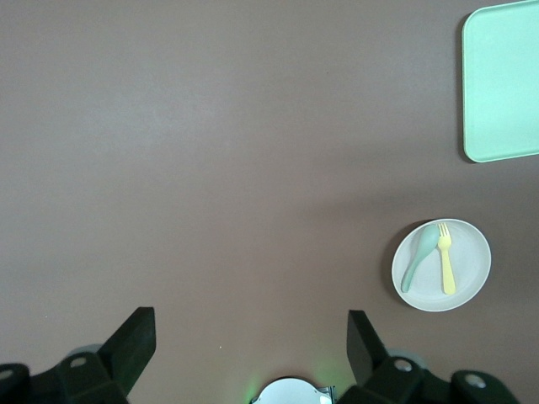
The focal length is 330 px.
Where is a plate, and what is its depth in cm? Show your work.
Pixel: (470, 250)
Edges: (392, 265), (490, 265)
Size in pixels = 490 - 392 = 98 px
Actual size: about 19.6 cm
Distance from the camera = focal length * actual size / size in pixels = 330 * 19.6 / 98 = 66.0 cm
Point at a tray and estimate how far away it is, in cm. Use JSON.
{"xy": [500, 34], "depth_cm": 57.2}
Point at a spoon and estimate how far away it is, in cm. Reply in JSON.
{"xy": [429, 237], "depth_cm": 63.8}
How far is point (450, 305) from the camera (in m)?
0.67
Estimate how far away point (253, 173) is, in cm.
62.3
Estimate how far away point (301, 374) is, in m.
0.72
